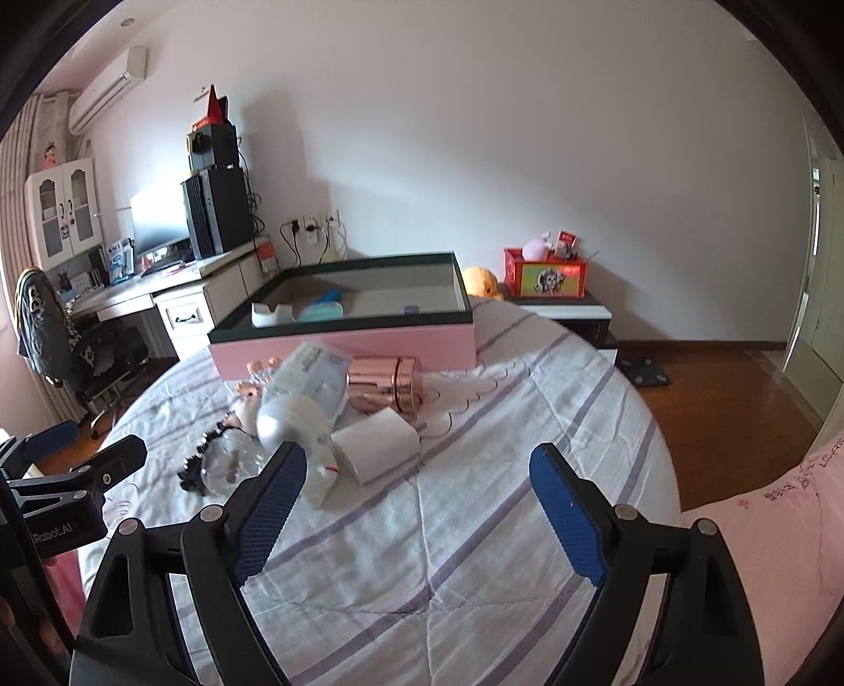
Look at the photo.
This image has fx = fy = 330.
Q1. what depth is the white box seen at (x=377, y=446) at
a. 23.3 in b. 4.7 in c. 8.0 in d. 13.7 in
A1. c.

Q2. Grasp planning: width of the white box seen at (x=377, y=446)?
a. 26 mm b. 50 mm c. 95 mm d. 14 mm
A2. b.

